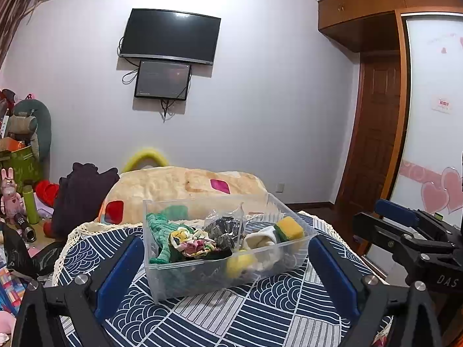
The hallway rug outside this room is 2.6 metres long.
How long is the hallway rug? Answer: 2.6 metres
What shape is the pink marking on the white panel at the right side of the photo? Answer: Heart
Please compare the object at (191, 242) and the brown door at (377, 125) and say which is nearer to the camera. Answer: The object at (191, 242).
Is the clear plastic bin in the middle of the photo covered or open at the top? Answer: The bin is open at the top.
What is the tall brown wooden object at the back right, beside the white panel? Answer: Door
